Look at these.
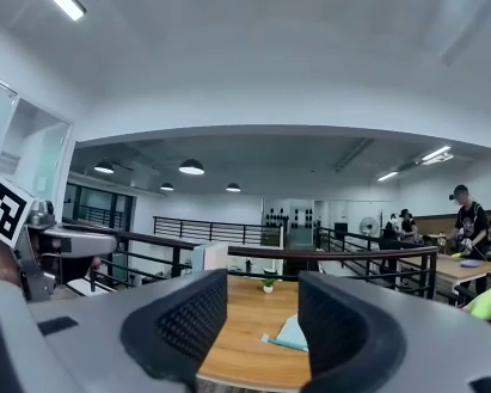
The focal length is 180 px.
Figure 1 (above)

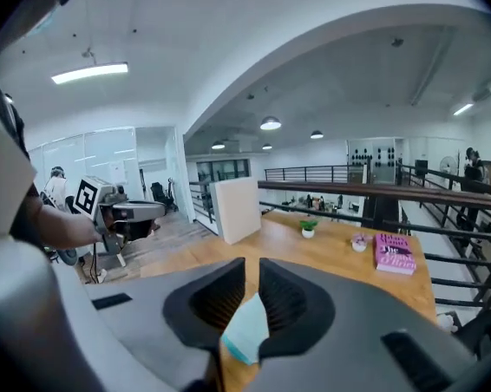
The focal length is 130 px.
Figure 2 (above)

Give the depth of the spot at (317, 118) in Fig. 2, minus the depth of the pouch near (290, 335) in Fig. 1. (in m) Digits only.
3.44
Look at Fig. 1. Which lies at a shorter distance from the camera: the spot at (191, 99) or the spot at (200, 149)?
spot at (191, 99)
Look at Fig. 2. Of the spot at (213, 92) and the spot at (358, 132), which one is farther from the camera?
spot at (358, 132)
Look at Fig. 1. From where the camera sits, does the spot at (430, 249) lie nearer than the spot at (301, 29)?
Yes.
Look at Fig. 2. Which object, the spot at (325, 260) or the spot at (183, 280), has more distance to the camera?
spot at (325, 260)
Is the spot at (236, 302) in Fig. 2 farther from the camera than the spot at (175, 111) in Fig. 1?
No.
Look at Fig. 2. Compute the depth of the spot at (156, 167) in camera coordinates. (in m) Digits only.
4.10
